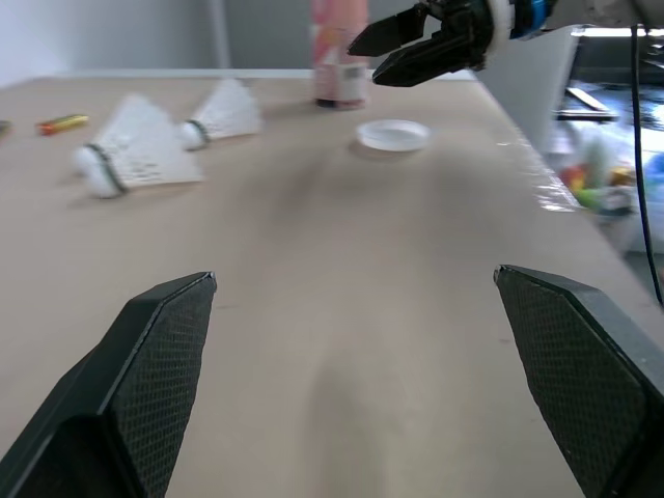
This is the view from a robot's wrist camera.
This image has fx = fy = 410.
> Let me know the depth of the spot at pixel [289, 455].
(A) 13.9 centimeters (B) 3.7 centimeters (C) 27.1 centimeters (D) 7.1 centimeters
A
> Let me know the depth of the spot at pixel [434, 382].
(A) 16.4 centimeters (B) 66.8 centimeters (C) 33.1 centimeters (D) 134.7 centimeters
A
> Let me know the depth of the spot at pixel [116, 362].
(A) 26.3 centimeters (B) 12.7 centimeters (C) 6.2 centimeters (D) 54.2 centimeters
C
> Let me know the depth of the spot at pixel [366, 398].
(A) 15.9 centimeters (B) 7.4 centimeters (C) 73.0 centimeters (D) 34.1 centimeters
A
